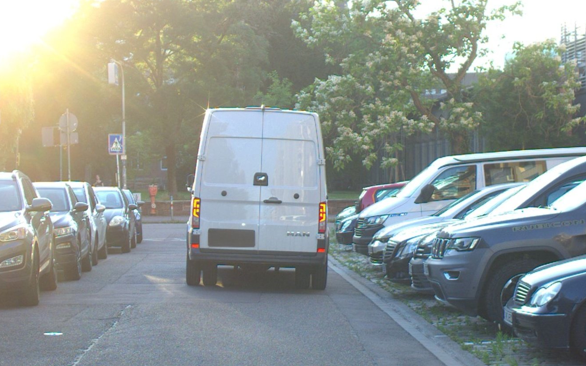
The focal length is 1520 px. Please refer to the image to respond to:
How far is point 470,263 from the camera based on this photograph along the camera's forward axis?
1514cm

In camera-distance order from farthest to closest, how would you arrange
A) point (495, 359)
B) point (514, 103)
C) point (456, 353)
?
point (514, 103), point (456, 353), point (495, 359)

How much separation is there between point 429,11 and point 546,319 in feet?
148

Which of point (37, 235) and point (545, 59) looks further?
point (545, 59)

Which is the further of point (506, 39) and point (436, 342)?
point (506, 39)

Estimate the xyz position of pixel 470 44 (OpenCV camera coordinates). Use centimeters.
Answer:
(704, -547, 6051)

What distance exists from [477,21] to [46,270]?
1642 inches

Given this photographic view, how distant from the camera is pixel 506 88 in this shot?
6240 centimetres

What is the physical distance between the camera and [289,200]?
68.2 feet

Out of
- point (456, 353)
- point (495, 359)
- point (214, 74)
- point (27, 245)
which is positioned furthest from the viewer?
point (214, 74)

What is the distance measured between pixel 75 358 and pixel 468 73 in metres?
48.9

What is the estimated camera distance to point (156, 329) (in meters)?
15.5

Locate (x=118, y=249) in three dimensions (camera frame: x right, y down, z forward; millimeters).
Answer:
(-3535, 1349, 30747)

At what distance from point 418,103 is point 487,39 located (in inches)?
154

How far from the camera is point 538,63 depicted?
6119cm

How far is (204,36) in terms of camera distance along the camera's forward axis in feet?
252

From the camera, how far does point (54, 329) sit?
617 inches

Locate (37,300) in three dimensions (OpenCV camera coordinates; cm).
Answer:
(-313, 143, 1851)

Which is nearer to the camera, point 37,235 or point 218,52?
point 37,235

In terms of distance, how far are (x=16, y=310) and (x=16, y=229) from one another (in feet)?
3.15

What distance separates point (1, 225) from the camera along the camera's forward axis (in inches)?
723

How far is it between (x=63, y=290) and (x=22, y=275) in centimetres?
329

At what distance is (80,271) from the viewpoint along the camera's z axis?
23.4m
